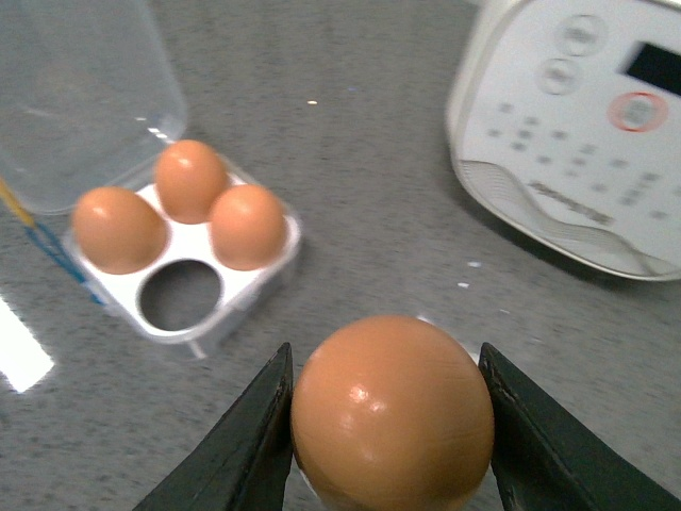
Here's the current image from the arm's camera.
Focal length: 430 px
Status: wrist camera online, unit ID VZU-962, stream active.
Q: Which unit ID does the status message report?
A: The status message reports unit ID VZU-962.
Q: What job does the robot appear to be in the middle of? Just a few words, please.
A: Placing eggs in a holder
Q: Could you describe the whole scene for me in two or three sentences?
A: A dark gripper holds a brown egg above a speckled grey surface. To the left is an open clear plastic container with a white holder that has three brown eggs and one empty hole. At the upper right is part of a pale appliance with a dark display and several round markings on its panel.
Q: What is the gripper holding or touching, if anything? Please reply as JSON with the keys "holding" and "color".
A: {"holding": "egg", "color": "brown"}
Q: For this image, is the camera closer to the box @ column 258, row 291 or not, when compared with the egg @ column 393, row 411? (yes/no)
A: no
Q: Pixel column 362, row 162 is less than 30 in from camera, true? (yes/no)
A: yes
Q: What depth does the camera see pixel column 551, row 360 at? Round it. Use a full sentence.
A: The distance from the camera to pixel column 551, row 360 is 9 in.
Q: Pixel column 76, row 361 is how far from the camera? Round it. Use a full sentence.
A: The camera sees pixel column 76, row 361 at a depth of 9 in.
